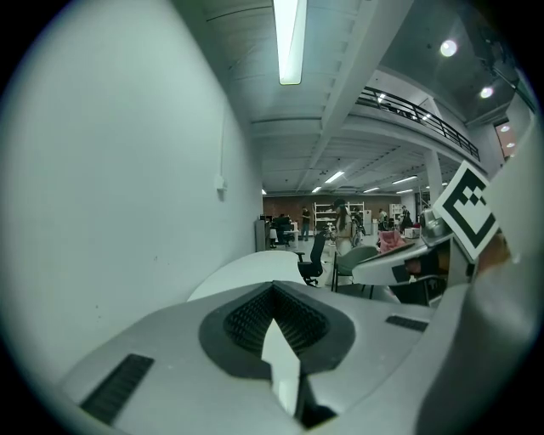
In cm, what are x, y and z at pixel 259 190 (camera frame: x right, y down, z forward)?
(-21.9, -53.3, 240.8)

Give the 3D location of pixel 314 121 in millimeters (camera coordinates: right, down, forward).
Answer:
(678, -1519, 1660)

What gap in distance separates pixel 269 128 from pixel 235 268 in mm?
1975

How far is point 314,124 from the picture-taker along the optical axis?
1678 millimetres

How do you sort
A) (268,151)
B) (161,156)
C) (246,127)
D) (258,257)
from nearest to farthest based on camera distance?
(161,156) < (258,257) < (246,127) < (268,151)

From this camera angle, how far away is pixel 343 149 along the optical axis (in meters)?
2.61

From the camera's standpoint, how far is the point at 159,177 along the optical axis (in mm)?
374

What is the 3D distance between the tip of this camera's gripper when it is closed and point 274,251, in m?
1.14

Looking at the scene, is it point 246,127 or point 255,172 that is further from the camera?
point 255,172

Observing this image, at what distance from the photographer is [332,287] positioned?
5.283ft

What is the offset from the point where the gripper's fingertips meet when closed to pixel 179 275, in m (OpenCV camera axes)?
(-0.399, 0.191, 0.347)

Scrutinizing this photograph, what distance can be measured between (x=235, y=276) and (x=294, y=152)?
2941mm

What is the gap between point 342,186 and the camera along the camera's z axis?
14.307ft

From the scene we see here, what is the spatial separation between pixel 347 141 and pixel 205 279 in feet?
10.60

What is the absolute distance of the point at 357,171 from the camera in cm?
389.6

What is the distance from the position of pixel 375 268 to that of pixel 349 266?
1370 mm

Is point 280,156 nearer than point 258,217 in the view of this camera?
No

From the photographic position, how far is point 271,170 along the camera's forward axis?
12.840ft

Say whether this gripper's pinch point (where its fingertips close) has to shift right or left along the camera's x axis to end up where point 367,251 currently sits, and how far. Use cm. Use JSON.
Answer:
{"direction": "right", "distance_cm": 95.2}

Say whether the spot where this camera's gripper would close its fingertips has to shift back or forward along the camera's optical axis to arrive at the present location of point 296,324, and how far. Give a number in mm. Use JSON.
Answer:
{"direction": "back", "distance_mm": 40}

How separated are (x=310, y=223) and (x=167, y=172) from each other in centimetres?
477.7

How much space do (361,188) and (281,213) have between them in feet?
10.70

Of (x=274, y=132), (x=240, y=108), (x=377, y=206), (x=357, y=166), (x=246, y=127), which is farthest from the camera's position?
(x=377, y=206)

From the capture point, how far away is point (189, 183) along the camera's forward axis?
0.55 metres

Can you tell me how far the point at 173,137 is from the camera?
412mm

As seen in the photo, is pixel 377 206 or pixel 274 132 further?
pixel 377 206

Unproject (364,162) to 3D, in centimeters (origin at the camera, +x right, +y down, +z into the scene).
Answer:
(280.3, -169.3, 321.0)
